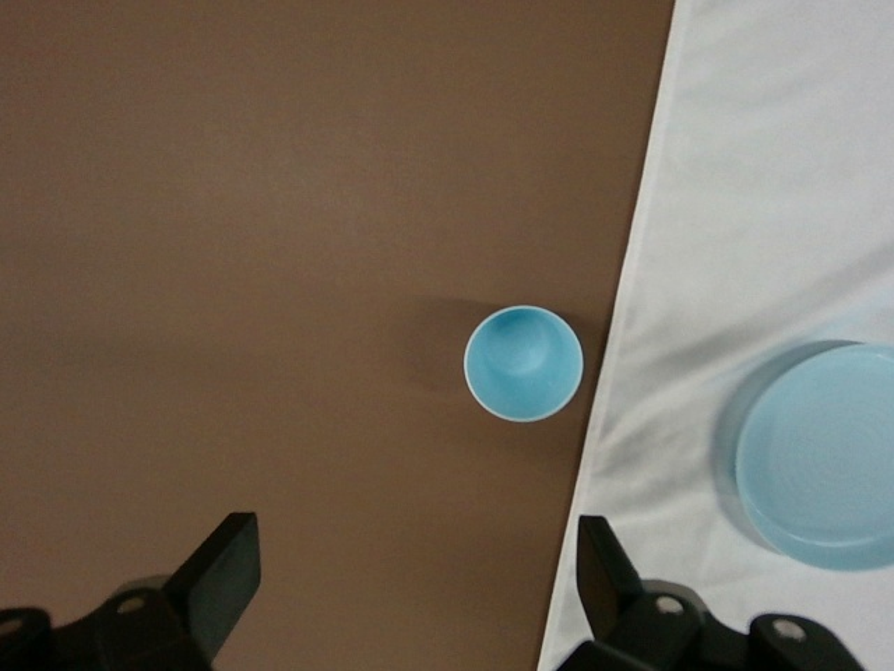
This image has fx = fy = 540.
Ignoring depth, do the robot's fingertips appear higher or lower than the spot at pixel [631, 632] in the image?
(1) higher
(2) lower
(1)
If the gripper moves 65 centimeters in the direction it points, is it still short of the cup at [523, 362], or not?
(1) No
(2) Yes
(1)
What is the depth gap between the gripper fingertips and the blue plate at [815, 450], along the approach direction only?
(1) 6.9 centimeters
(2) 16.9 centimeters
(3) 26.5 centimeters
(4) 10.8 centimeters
(3)
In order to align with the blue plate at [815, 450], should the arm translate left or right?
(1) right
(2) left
(1)
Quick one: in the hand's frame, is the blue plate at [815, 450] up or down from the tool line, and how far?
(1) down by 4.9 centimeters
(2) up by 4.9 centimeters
(1)
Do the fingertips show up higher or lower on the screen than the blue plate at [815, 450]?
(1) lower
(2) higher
(1)
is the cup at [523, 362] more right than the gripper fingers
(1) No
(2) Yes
(2)
